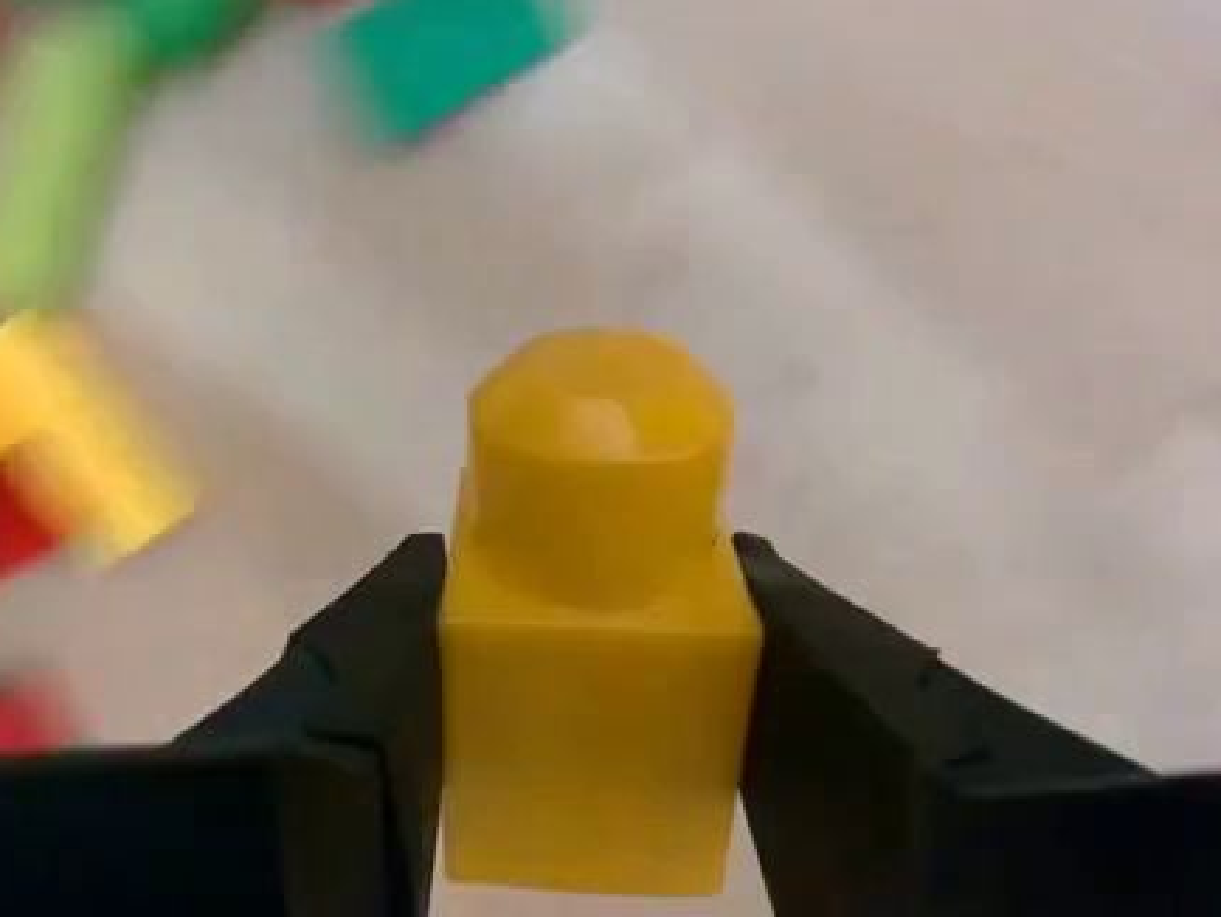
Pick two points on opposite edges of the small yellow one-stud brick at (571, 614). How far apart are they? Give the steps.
Physical span ≈ 2.9 cm
Endpoints: (440, 614), (755, 614)
Span in pixels = 755 − 440 = 315 px
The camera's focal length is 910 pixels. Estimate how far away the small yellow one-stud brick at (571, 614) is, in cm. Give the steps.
Distance from the camera = focal length × physical span / span in pixels = 910 × 2.9 / 315 = 8.4 cm
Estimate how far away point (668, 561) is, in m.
0.084
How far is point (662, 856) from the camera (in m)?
0.092
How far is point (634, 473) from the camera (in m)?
0.080
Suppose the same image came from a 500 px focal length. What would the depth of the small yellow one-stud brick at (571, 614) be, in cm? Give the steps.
Distance from the camera = focal length × physical span / span in pixels = 500 × 2.9 / 315 = 4.6 cm
